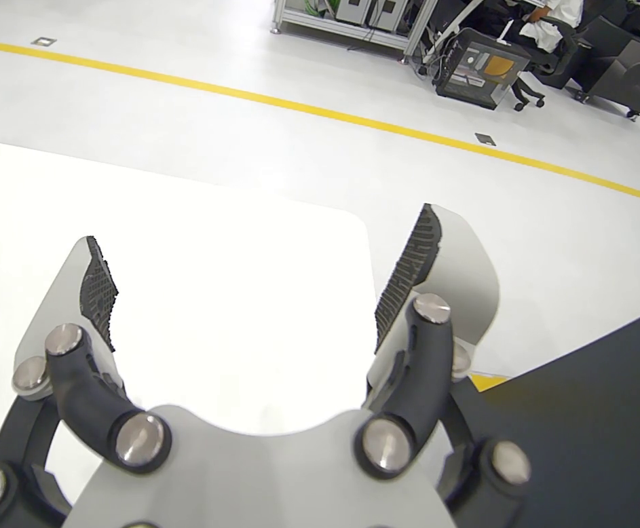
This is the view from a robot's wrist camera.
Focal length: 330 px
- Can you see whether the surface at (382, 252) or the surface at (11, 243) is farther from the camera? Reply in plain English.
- Between the surface at (382, 252) and the surface at (11, 243), the one lying at greater depth is the surface at (382, 252).
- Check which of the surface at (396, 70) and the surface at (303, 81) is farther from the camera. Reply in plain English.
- Ranking the surface at (396, 70) and the surface at (303, 81) by depth, the farther comes out as the surface at (396, 70).
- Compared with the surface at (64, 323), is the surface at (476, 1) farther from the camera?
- Yes
